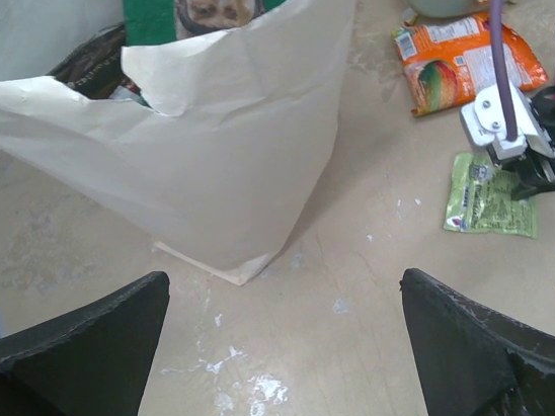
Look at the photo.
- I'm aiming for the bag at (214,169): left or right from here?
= left
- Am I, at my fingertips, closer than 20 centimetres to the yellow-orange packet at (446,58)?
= No.
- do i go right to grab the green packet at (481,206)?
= Yes.
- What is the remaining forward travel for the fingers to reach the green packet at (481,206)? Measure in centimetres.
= 22.6
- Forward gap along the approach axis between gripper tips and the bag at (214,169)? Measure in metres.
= 0.121
